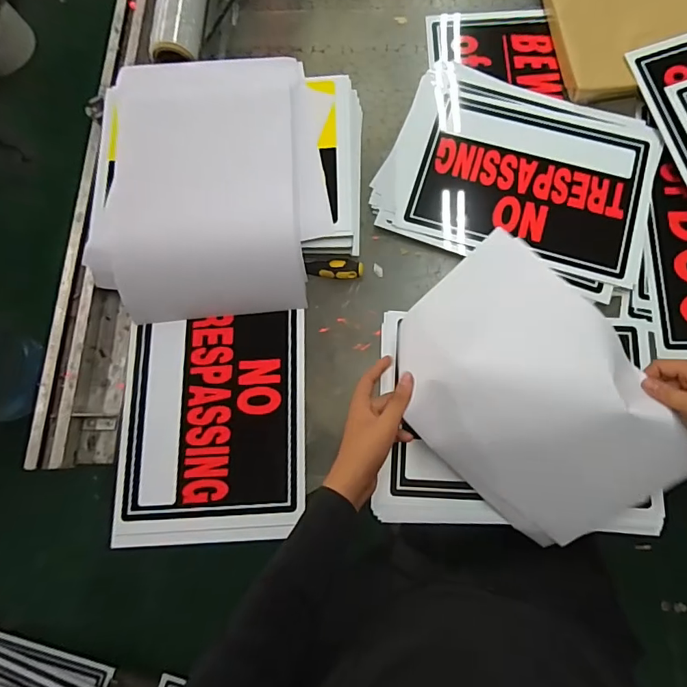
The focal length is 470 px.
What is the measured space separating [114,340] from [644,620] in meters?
1.461

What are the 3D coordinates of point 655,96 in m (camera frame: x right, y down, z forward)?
(0.483, -0.381, 0.634)

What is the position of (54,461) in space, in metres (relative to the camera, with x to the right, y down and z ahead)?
(-0.370, 0.150, 0.687)

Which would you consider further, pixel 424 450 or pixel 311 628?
pixel 424 450

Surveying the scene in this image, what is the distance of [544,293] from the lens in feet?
1.667

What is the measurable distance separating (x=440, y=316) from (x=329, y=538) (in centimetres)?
25.9

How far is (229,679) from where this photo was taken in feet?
1.291

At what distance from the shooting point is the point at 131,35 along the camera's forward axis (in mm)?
803

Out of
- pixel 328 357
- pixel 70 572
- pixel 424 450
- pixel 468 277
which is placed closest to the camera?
pixel 468 277

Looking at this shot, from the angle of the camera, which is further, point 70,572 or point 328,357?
point 70,572

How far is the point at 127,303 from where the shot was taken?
704 mm

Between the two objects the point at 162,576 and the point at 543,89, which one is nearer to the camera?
the point at 543,89

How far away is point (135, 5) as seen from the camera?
0.809m

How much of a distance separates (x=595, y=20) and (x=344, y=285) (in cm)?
59.7

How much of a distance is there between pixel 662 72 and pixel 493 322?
1.718 feet

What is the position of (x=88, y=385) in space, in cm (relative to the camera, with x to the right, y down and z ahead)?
(-34.7, 5.3, 71.4)

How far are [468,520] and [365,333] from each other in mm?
277

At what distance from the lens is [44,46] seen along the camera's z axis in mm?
2004

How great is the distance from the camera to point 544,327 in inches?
19.82

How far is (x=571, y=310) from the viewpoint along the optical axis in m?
0.498

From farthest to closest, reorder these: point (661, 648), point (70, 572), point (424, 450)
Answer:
1. point (70, 572)
2. point (661, 648)
3. point (424, 450)

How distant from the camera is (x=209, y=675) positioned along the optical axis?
0.403 m

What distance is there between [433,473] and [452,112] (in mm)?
540
